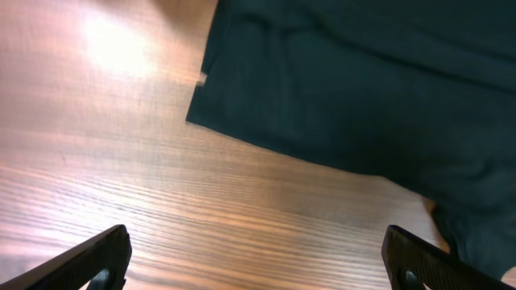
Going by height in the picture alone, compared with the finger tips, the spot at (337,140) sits higher.
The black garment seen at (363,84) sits 24.8 centimeters from the gripper's fingertips.
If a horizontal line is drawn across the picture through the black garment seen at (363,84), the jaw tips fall below it.
